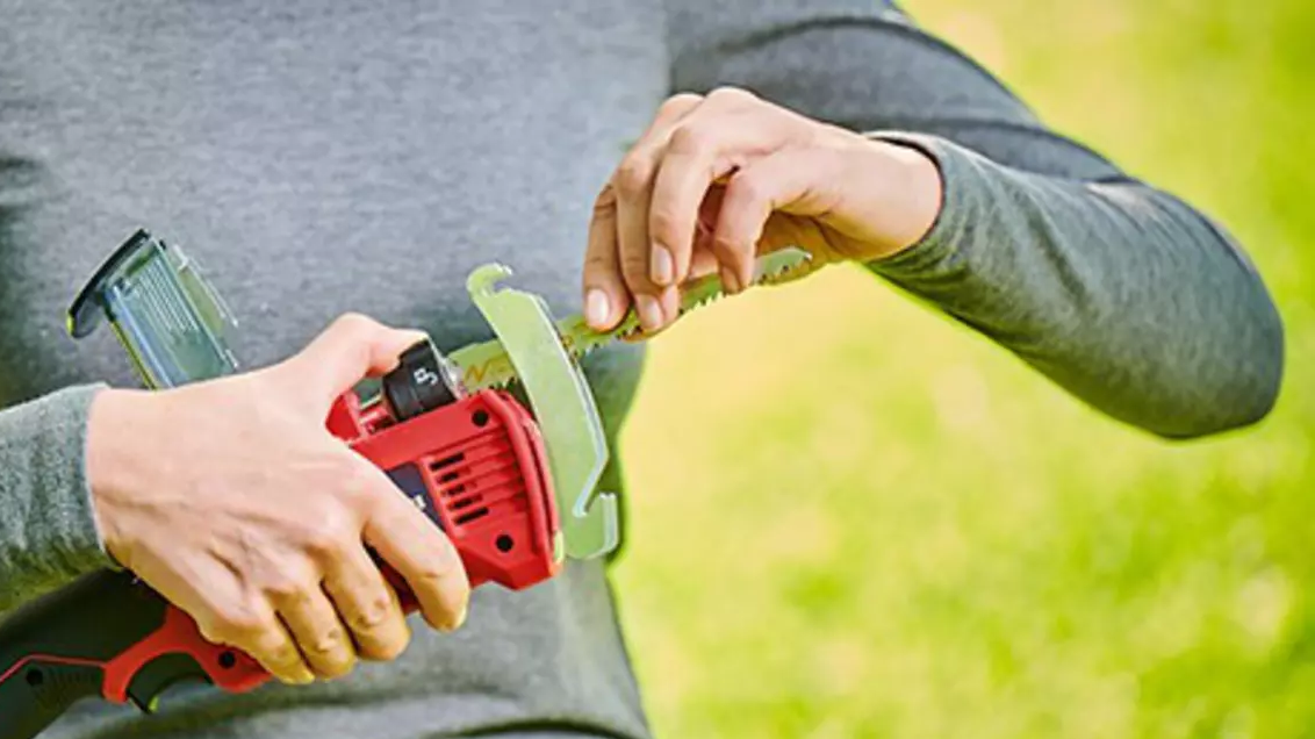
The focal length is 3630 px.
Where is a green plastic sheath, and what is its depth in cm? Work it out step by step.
Position in the image: (555, 409)
Edges: (500, 264), (608, 551)
Apparent size = √((608 − 500)² + (551 − 264)²) = 307 px
Actual size ≈ 11.6 cm
Distance = focal length × actual size / apparent size = 3630 × 11.6 / 307 = 137.2 cm
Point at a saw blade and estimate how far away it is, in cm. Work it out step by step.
Position in the image: (590, 341)
Edges: (457, 378), (810, 255)
Apparent size = √((810 − 457)² + (378 − 255)²) = 374 px
Actual size ≈ 14.9 cm
Distance = focal length × actual size / apparent size = 3630 × 14.9 / 374 = 144.6 cm
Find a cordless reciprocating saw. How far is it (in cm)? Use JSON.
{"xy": [135, 626], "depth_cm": 140.8}
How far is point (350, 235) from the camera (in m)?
1.543
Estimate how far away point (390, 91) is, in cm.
156.7
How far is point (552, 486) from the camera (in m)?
1.366
